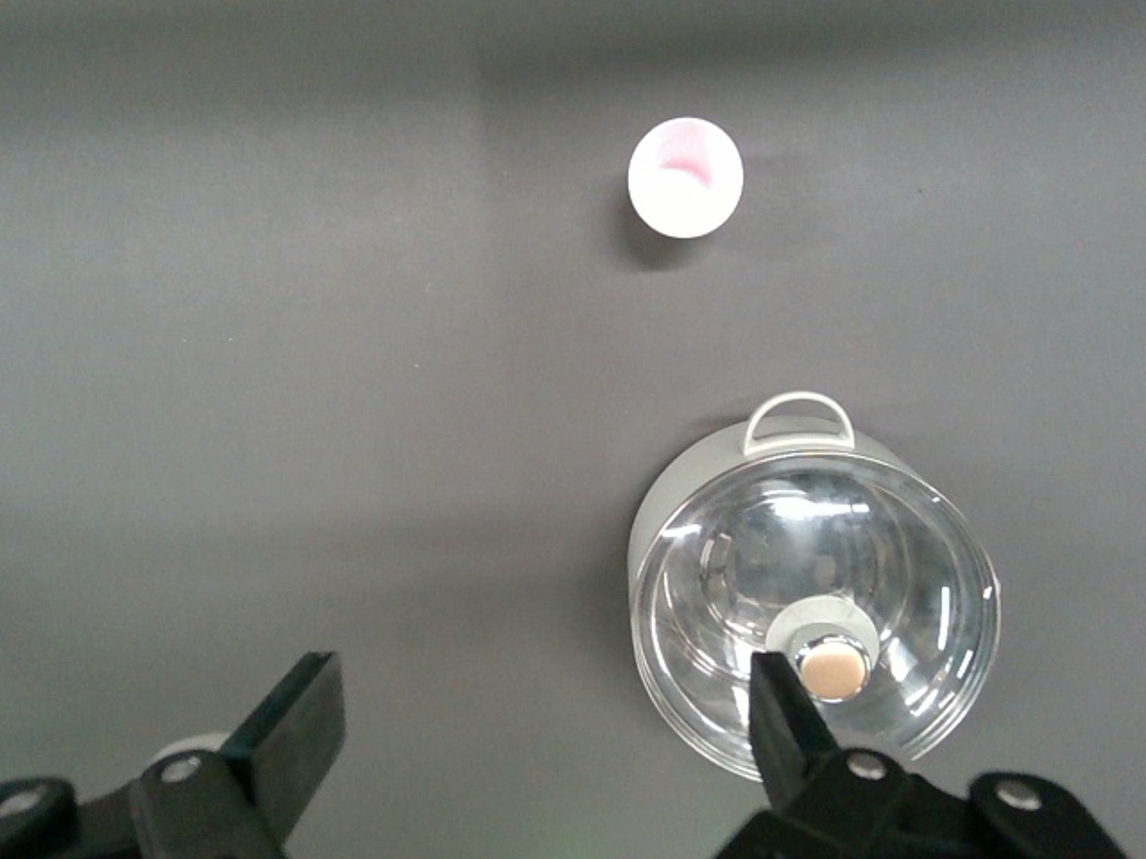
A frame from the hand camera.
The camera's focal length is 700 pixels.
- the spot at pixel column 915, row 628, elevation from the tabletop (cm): 8.1
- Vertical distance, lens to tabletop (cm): 57.1
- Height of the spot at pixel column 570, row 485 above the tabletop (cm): 0.0
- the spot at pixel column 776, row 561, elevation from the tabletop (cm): 2.1
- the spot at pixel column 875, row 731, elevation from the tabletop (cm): 11.5
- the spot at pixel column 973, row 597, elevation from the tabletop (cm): 11.8
